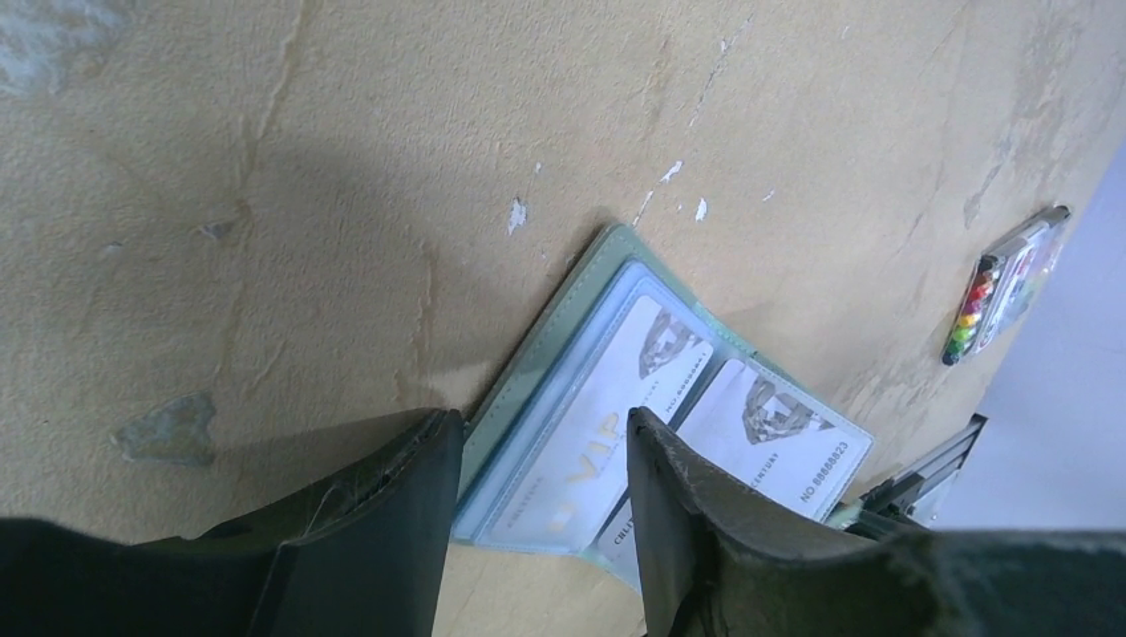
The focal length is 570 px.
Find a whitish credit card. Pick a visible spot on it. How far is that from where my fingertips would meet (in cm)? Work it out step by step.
Where the fingertips would meet: pixel (541, 420), depth ≈ 14.8 cm
Whitish credit card: pixel (647, 370), depth ≈ 18.4 cm
Forward = object depth - fingertip depth = 18.4 - 14.8 = 3.6 cm
Right of the fingertips ≈ 3.2 cm
Down from the fingertips ≈ -1.0 cm
Total distance = √(forward² + right² + down²) = √(3.6² + 3.2² + (-1.0)²) = 4.9 cm
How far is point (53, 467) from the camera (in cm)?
9.9
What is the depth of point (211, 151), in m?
0.094
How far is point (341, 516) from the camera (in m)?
0.076
